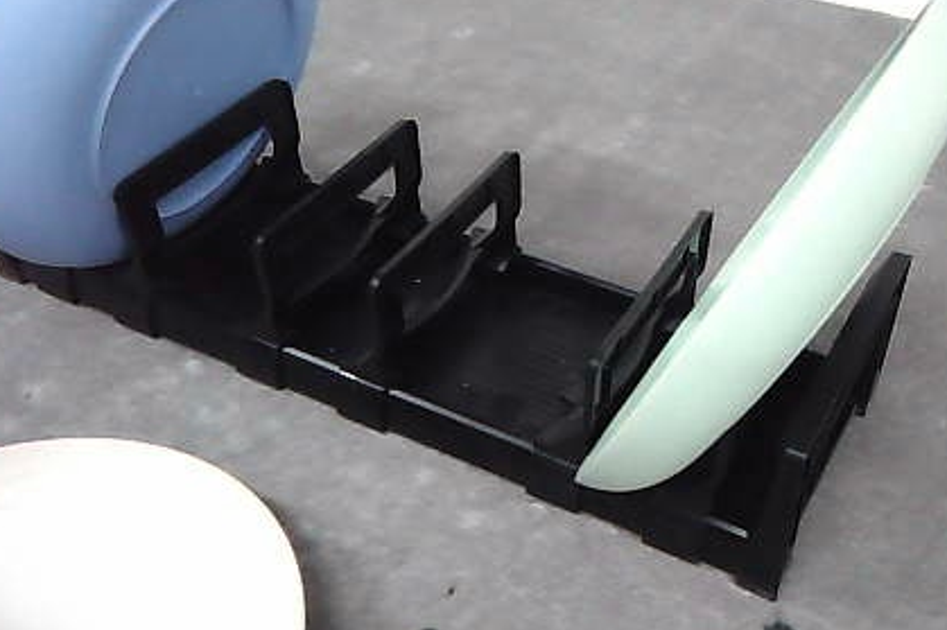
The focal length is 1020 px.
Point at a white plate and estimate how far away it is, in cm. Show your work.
Position in the image: (792, 272)
Opposite edges: (751, 232), (841, 300)
Size in pixels = sqrt((841 - 751)^2 + (300 - 232)^2) = 113 px
Real size: about 3.1 cm
Depth = focal length * real size / size in pixels = 1020 * 3.1 / 113 = 28.0 cm
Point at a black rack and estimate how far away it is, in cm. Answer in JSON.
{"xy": [439, 335], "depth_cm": 45.6}
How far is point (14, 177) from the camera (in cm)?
37.3
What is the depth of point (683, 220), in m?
0.53
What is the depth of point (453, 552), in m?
0.39
